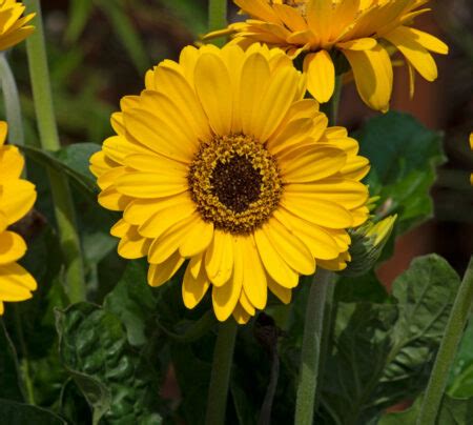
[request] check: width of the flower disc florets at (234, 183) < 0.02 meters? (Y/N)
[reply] N
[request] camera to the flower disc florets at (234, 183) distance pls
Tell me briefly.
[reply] Maybe 0.582 meters.
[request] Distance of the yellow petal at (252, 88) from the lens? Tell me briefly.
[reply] About 0.545 meters from the camera.
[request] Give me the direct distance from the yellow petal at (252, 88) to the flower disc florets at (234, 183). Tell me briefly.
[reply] 0.048 meters or so.
